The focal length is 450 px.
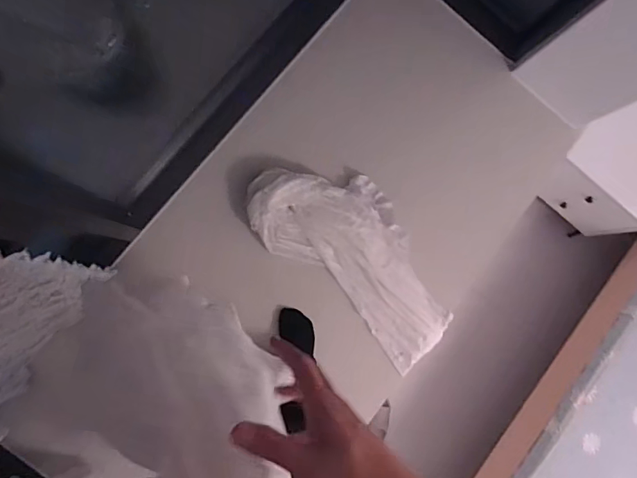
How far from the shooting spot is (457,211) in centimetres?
197.0

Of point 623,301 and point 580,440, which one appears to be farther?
point 623,301

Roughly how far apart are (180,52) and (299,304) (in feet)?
2.290

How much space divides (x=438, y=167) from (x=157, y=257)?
126.9cm

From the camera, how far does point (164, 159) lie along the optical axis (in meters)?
1.142

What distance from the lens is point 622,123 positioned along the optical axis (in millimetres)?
1472

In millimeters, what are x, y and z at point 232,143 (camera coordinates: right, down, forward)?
(-226, -251, 1191)

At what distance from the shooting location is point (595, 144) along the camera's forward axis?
154.4 cm

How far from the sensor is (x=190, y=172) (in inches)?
46.41

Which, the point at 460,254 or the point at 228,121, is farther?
the point at 460,254

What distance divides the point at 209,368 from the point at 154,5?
93.5 centimetres

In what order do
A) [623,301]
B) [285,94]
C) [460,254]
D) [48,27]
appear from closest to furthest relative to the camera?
[48,27], [285,94], [623,301], [460,254]

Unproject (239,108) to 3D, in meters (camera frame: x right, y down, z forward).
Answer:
(-0.209, -0.344, 1.190)

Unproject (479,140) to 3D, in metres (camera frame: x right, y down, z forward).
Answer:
(0.653, -0.399, 1.830)

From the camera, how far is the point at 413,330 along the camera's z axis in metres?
1.207

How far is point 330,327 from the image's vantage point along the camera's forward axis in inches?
47.42

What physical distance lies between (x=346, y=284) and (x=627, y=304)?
0.995 m

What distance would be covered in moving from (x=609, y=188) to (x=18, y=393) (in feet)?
6.012

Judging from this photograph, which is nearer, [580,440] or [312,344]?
[312,344]

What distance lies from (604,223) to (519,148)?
0.407 meters

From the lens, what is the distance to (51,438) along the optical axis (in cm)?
108.3

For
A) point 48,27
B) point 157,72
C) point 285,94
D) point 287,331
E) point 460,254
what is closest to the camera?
point 48,27

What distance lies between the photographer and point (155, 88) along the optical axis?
1.097m
